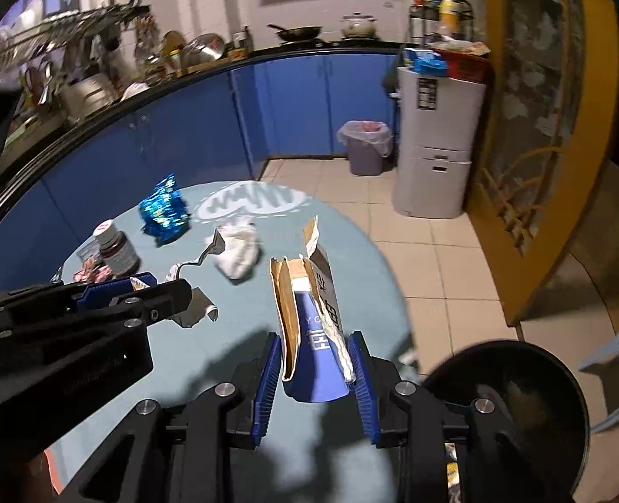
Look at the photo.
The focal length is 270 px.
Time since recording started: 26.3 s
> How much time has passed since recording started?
26.3 seconds have passed since recording started.
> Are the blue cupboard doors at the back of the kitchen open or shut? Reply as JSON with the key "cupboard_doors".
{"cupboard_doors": "shut"}
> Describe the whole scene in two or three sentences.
A kitchen is seen from a gripper-mounted camera, with a pale blue-green rounded table in the foreground holding a bottle, crumpled wrappers and other scraps. Blue cupboards with a dark countertop curve around the back, with pans and kitchenware on top. A black bin stands beside the table, and a wooden-framed door with patterned glass is on the right.
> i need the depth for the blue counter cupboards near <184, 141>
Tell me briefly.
Depth: 35.7 in.
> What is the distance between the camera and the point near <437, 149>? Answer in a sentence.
The depth is 39.2 in.
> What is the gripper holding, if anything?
The gripper is holding a torn, blue and white cardboard package between its fingers.
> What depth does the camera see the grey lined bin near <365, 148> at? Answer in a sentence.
Its depth is about 56.9 in.
